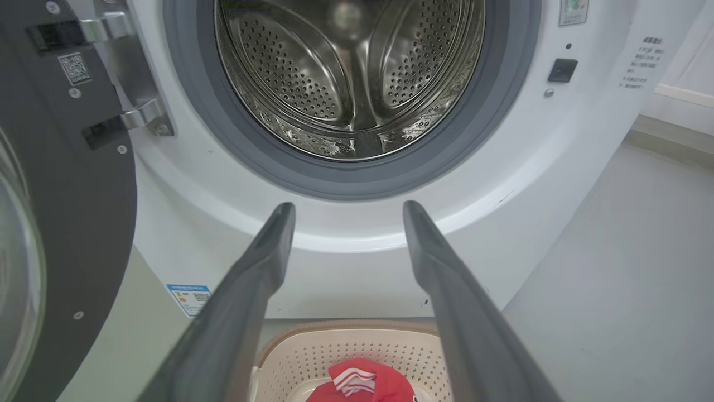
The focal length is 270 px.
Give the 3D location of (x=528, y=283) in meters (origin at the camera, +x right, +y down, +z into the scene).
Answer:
(0.395, 0.206, 0.620)

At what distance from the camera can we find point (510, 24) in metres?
0.24

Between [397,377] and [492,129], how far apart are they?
359 millimetres

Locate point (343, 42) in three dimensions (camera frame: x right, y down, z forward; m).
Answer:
(-0.024, -0.317, 0.575)

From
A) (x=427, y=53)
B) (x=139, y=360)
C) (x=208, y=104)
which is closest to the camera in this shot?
(x=208, y=104)

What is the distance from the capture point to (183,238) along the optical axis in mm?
368

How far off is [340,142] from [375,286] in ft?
1.17

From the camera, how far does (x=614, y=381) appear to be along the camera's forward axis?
1.498 ft

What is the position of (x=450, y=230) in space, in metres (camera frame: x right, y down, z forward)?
(0.129, 0.050, 0.373)

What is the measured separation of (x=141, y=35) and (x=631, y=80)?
454 mm

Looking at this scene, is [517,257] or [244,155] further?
[517,257]

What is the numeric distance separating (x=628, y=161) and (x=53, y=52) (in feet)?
5.19

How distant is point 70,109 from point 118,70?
6.5 cm

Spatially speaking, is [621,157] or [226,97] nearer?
[226,97]

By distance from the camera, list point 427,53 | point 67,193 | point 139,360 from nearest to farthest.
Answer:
point 67,193 < point 139,360 < point 427,53

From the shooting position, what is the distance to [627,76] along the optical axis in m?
0.25

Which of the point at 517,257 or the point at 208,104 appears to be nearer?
the point at 208,104

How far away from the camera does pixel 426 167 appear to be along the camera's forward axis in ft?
1.08

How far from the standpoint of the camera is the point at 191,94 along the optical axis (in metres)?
0.27

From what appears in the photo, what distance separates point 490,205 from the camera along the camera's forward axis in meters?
0.35

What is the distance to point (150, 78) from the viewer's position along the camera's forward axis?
25.6cm

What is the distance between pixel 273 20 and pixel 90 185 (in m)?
0.49

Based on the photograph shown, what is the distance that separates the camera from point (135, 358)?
476 millimetres
